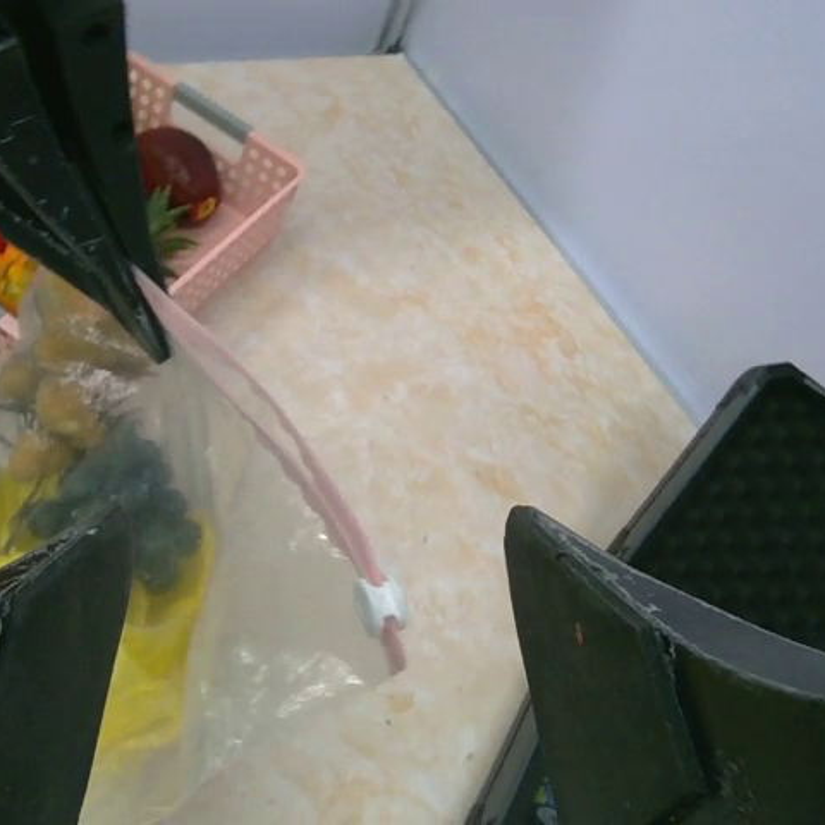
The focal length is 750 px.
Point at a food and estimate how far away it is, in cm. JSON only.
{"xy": [179, 164], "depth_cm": 62.7}
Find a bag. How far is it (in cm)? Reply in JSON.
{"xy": [184, 421], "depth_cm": 27.4}
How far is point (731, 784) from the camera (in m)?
0.066
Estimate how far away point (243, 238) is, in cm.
59.1
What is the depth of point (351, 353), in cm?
65.3
